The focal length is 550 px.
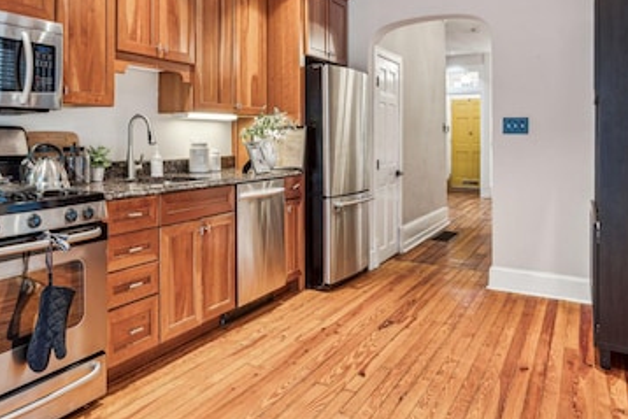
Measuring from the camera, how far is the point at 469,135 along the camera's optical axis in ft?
40.8

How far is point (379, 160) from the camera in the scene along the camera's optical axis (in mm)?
5217

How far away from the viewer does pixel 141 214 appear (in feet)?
8.76

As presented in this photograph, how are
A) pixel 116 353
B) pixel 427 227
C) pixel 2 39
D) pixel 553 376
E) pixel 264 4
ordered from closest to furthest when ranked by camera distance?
pixel 2 39 < pixel 116 353 < pixel 553 376 < pixel 264 4 < pixel 427 227

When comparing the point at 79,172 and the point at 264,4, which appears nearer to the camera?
the point at 79,172

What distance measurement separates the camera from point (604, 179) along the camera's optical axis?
3.06m

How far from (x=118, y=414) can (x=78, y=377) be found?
246 mm

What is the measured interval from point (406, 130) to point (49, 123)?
4.25 metres

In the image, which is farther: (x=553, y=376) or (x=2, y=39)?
(x=553, y=376)

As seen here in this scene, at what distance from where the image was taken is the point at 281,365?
2.99 metres

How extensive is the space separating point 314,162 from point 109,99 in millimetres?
1855

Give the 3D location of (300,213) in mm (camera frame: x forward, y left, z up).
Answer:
(4281, 116, -18)

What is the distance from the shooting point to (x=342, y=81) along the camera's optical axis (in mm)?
4418

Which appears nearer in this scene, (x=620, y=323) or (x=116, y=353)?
(x=116, y=353)

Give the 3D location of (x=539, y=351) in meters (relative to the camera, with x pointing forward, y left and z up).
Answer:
(3.42, -1.23, -0.78)

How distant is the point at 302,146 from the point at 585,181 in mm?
2087

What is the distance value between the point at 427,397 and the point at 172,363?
1.26 m

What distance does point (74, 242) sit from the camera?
2206 mm

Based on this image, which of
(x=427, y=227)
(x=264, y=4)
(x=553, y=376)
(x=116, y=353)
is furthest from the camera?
(x=427, y=227)

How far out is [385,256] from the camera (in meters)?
5.45

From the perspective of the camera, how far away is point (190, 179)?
333cm

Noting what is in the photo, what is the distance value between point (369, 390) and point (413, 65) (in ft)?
15.1

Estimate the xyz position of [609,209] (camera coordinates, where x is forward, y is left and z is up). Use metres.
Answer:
(3.08, -1.47, 0.02)
